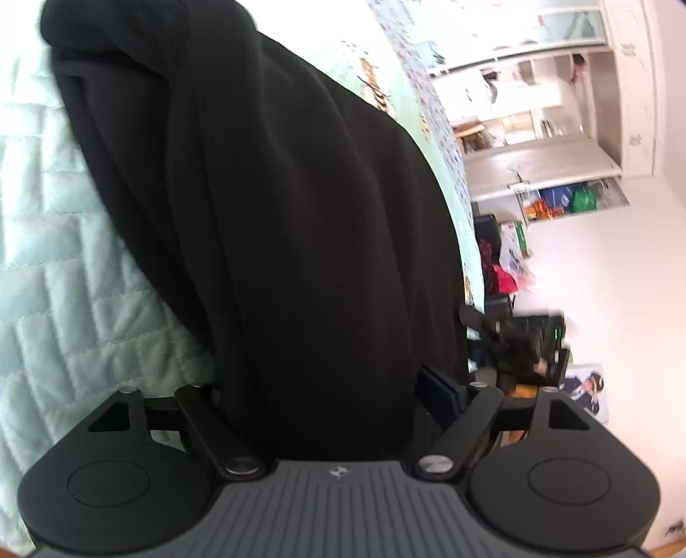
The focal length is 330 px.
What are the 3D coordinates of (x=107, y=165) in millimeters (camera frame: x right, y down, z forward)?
(-89, -44, 96)

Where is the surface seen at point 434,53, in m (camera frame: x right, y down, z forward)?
(0.650, -1.601, 1.859)

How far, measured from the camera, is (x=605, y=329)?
1.63m

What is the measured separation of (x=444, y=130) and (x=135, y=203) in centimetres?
129.6

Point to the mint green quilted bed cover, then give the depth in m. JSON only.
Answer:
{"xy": [57, 255], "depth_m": 0.084}

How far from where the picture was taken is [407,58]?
83.8cm

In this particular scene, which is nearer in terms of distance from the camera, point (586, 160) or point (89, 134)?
point (89, 134)

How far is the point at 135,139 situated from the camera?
9.9 centimetres

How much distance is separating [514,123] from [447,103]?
166.9 cm

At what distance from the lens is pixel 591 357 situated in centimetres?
158.9

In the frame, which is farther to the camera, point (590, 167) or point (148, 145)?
point (590, 167)

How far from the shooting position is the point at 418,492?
5.1cm

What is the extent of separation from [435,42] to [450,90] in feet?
1.30

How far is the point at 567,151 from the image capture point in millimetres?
2443

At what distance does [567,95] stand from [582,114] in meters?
0.24

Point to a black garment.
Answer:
(278, 211)

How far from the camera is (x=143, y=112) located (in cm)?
10.0

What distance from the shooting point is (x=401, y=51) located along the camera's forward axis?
2.602 feet

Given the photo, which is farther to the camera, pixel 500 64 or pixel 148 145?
pixel 500 64
